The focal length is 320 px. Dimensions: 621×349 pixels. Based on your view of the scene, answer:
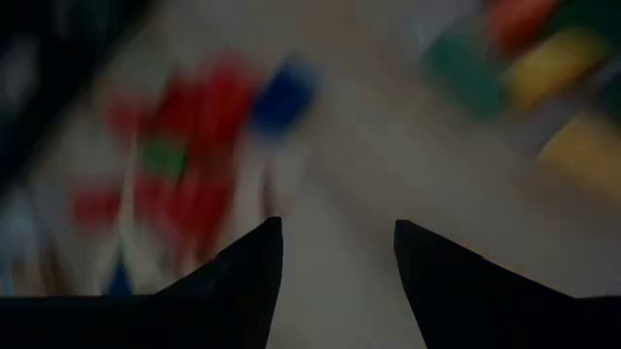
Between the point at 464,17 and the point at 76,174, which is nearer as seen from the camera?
the point at 464,17

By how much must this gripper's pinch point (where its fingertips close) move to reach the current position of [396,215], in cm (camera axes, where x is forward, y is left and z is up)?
(13.7, -5.5, -1.2)

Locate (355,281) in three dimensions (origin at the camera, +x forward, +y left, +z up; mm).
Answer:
(249, -35, -84)

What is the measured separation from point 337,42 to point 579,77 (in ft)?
0.598

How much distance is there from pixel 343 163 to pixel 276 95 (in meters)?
0.084

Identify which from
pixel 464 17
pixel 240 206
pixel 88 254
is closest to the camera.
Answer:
pixel 464 17

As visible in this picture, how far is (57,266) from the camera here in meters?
0.371

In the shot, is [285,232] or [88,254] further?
[88,254]

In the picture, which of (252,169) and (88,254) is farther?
(88,254)

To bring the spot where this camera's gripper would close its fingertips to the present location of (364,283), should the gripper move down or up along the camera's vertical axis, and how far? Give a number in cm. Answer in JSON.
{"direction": "down", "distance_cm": 6.6}

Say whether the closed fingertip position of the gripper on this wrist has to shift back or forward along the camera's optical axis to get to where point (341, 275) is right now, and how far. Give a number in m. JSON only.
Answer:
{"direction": "forward", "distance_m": 0.145}

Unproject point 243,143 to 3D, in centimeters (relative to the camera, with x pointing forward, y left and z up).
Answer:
(30.4, 6.6, 3.1)

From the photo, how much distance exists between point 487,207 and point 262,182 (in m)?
0.186

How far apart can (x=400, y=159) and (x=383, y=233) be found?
0.060 meters

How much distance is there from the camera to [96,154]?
1.241 feet

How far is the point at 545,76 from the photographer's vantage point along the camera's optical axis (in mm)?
195

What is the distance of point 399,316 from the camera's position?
0.234m

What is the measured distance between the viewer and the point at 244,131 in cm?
30.2

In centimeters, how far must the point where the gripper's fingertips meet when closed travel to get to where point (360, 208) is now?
15.1

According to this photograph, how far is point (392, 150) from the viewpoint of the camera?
0.837 feet

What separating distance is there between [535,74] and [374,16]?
14.1 cm

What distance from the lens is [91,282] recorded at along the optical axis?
1.139 ft

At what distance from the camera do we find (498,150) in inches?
8.96

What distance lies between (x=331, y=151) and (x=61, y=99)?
0.379 m

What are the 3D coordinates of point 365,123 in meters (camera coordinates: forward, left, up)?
(0.266, -0.045, 0.044)

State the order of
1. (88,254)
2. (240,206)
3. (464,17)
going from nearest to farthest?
(464,17) → (240,206) → (88,254)

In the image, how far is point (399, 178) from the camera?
0.820ft
